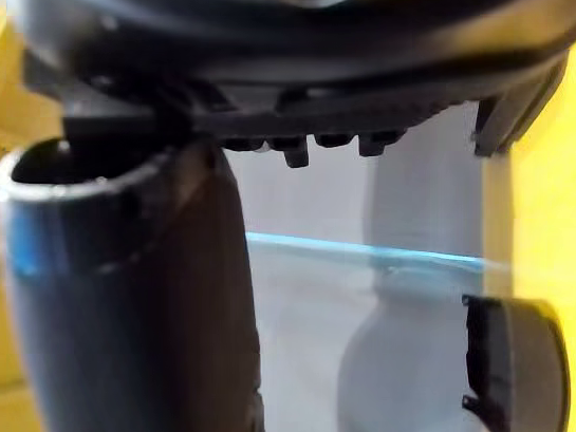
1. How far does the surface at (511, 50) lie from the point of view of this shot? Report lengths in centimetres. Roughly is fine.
Approximately 6 centimetres.
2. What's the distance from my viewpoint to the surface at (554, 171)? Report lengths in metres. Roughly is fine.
Looks like 0.10 metres.
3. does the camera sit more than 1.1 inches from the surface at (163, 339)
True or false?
true
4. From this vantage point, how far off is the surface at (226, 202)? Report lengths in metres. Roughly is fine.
It's 0.08 metres away.
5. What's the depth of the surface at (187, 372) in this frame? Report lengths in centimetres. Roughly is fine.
7 centimetres or so.
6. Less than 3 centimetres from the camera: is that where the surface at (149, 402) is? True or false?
false
